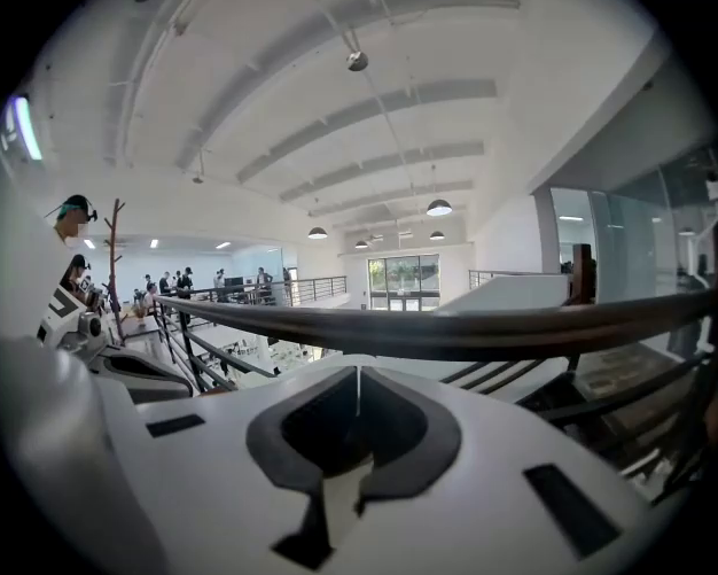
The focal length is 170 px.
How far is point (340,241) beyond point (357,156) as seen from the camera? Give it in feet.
9.8 ft farther.
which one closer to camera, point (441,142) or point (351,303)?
Pretty sure it's point (441,142).
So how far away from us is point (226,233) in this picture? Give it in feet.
Its depth is about 12.4 ft.
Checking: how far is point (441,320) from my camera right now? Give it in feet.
Point (441,320) sits about 0.8 ft away.
